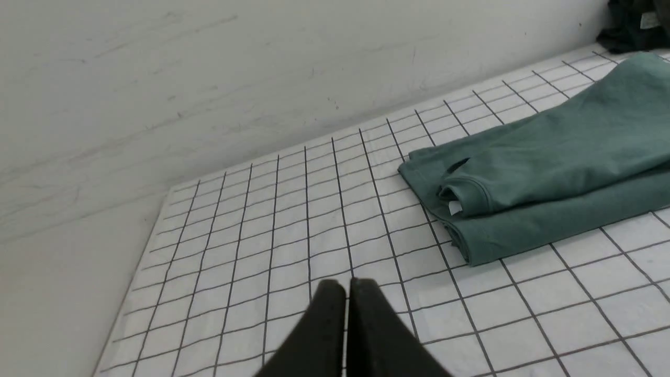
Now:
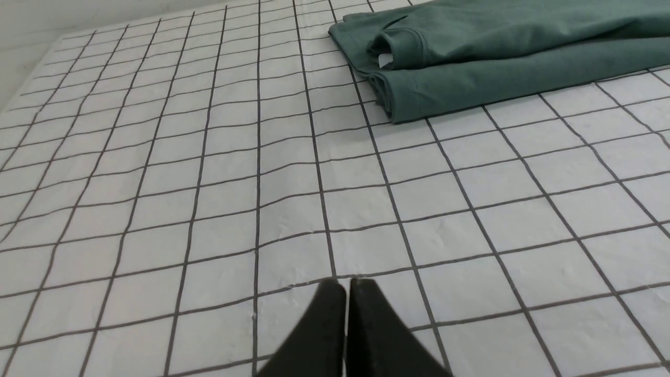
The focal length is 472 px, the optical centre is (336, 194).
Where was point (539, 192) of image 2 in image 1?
[615, 336]
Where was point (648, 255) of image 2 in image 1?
out of view
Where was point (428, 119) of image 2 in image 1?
[502, 260]
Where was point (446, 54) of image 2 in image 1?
[509, 203]
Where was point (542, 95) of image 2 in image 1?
[603, 229]
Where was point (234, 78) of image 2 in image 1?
[325, 226]
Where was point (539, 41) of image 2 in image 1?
[593, 182]
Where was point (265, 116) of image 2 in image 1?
[356, 263]
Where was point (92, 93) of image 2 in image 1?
[209, 247]
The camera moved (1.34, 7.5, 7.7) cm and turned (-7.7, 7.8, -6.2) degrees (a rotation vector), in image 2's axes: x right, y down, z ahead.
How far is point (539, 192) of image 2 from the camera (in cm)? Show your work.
Match in image 1: (615, 336)
Lens distortion: small
Without the rotation = (615, 336) rotated by (7.7, -7.8, 6.2) degrees = (515, 285)
Parallax in y = 285 - 192 = 93 px
Pixels from centre = 285 - 194 = 91 px
Depth = (focal length * move down - pixels from centre * move ahead) / parallax = (472 * 7.5 - 91 * 7.7) / 93 = (3540 - 700.7) / 93 = 2839.3 / 93 = 30.5 cm
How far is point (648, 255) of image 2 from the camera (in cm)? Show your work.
Match in image 1: out of view, so can't triangulate
Depth by eye: about 25.9 cm
